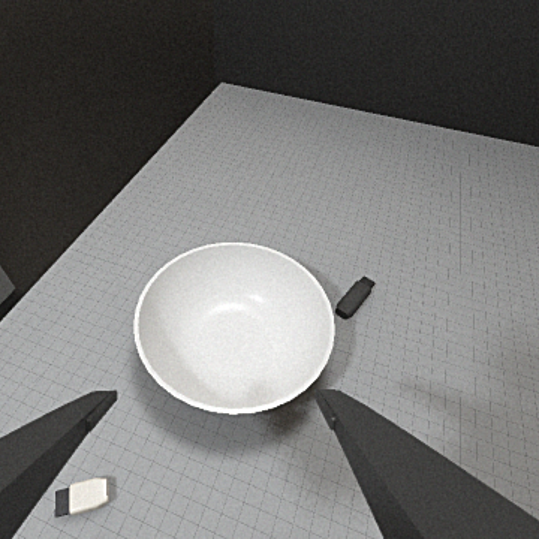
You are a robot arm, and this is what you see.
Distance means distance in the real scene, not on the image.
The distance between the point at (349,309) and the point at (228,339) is 10.6 centimeters.
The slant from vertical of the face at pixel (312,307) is 27°.
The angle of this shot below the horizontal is 50°.
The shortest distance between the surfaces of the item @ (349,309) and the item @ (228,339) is 3.5 centimeters.
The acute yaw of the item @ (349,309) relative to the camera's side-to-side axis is 53°.
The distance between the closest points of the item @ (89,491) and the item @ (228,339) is 6.6 centimeters.
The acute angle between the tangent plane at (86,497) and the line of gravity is 89°.
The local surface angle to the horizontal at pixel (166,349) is 48°.
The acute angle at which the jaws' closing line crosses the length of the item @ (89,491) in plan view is 14°.
